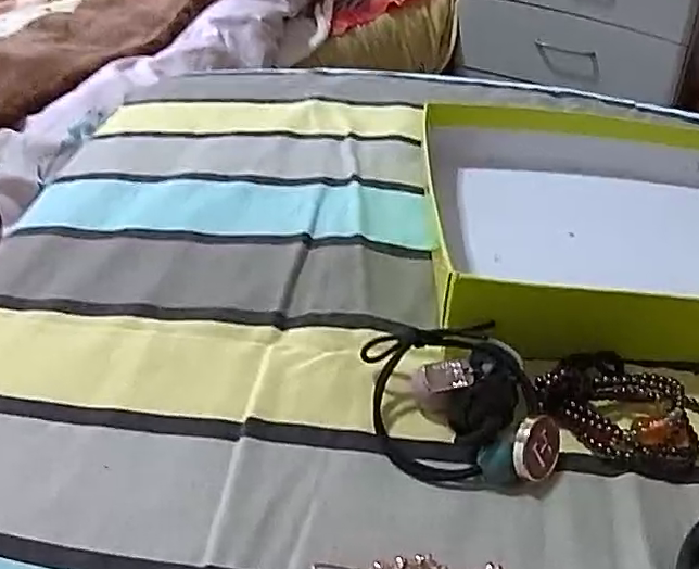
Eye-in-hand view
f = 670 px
How far away does pixel (161, 265) sit from the point where this was shot? Tell me briefly.
Looking through the camera, pixel (161, 265) is about 27.1 cm away.
Camera distance of pixel (434, 289)? Tell me briefly.
Along the camera's viewing axis, pixel (434, 289) is 25.5 cm out.
how far is it pixel (625, 341) to pixel (76, 555)
Tell me briefly.
Going straight from pixel (625, 341) to pixel (76, 555) covers 18.9 cm.
If I drew a straight line from pixel (574, 181) to pixel (168, 333), how long would it be? Tell me briefly.
The vector from pixel (574, 181) to pixel (168, 333) has a length of 21.1 cm.
What's the distance from my viewpoint to pixel (500, 10)? Tell me briefly.
Looking through the camera, pixel (500, 10) is about 103.7 cm away.
what is distance between pixel (434, 289) and pixel (500, 10)
Tell me briefly.
Between pixel (434, 289) and pixel (500, 10), the distance is 93.3 cm.
Distance to pixel (168, 333) exceeds distance to pixel (76, 555) by how much? Tell me briefly.
Pixel (168, 333) sits deeper in the scene than pixel (76, 555), by 7.1 cm.
